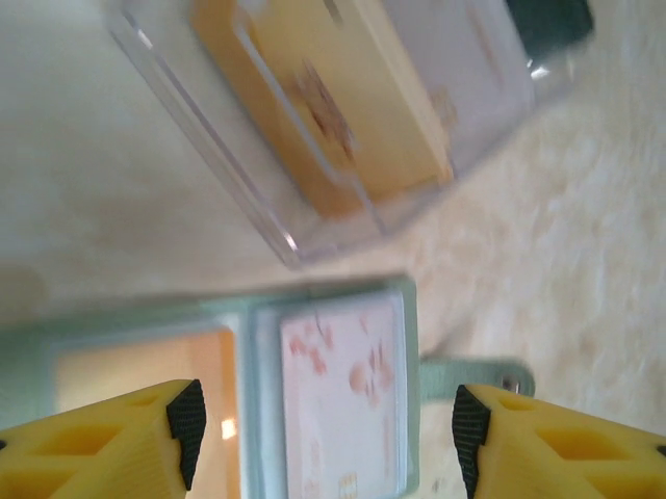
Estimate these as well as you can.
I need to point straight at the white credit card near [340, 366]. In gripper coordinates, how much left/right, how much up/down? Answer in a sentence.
The sideways and vertical offset from the gripper's axis to the white credit card near [340, 366] is 5 mm right and 44 mm down.
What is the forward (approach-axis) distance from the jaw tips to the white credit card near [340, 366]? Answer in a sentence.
For the fingertips to be even with the white credit card near [340, 366], the arm must advance 62 mm.
